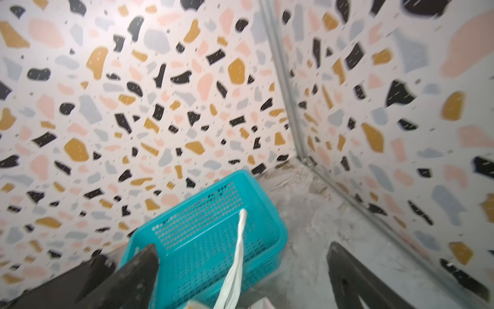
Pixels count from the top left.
In the camera on the hand, the twisted handle near (x=237, y=256) is how much up or down from the gripper center line in cm?
Answer:
Down: 16.0 centimeters.
Looking at the image, how far left or right of the fingertips is the twisted handle near (x=237, y=256) in cm?
Answer:
Left: 1.1 centimeters.
If we only count the gripper's forward direction, how far is the twisted handle near (x=237, y=256) from the fingertips in cm?
Answer:
About 10.7 centimeters.
